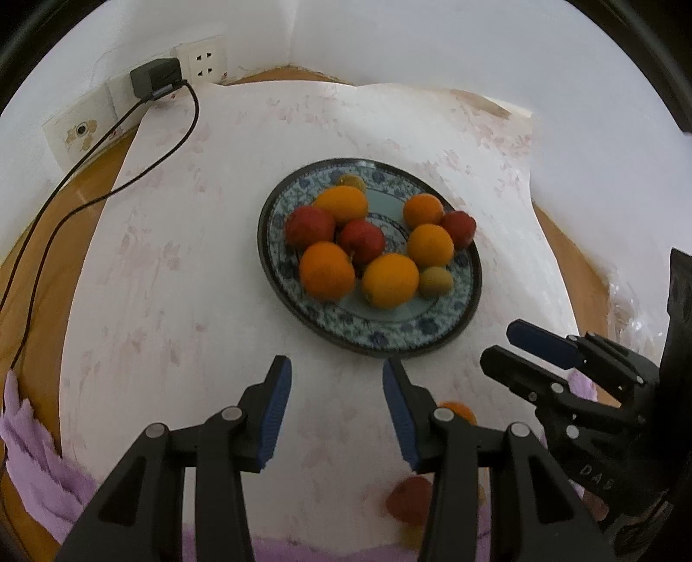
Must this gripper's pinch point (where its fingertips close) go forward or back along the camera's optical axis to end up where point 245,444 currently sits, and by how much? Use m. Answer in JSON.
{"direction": "back", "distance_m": 0.062}

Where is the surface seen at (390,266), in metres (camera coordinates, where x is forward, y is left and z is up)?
(0.158, -0.034, 0.017)

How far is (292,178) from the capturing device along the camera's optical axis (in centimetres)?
19.3

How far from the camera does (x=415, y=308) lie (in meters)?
0.182

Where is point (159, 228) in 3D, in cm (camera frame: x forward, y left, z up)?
(17.3, 14.0, 5.3)

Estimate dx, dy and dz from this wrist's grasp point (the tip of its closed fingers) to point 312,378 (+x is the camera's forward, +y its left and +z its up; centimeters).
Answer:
(2.4, 1.4, -1.6)

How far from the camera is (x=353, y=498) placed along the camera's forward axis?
0.127 metres

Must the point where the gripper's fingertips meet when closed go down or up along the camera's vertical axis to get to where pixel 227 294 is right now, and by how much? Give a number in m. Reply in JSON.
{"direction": "up", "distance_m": 0.035}

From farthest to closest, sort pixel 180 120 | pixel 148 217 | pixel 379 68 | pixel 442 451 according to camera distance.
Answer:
pixel 379 68 → pixel 180 120 → pixel 148 217 → pixel 442 451

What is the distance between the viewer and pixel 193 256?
0.170 m

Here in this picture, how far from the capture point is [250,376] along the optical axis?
147mm

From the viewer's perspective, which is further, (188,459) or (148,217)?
(148,217)

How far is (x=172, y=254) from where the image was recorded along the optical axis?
16.7 centimetres

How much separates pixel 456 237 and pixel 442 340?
0.272 feet

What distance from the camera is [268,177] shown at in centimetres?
21.4

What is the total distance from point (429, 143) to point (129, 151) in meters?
0.367

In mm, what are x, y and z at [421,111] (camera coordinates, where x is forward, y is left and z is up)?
(298, -124, 264)

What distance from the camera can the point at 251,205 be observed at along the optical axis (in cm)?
19.8

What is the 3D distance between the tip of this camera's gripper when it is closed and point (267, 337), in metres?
0.051

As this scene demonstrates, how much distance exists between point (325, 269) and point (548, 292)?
0.888 feet

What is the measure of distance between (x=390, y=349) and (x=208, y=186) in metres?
0.196

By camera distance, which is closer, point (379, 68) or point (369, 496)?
point (369, 496)

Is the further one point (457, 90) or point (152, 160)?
point (457, 90)

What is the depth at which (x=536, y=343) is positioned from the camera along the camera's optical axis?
13.4 cm

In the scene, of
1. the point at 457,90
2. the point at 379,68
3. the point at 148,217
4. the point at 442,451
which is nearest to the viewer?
the point at 442,451

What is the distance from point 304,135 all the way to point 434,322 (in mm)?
231

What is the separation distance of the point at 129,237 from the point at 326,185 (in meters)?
0.172
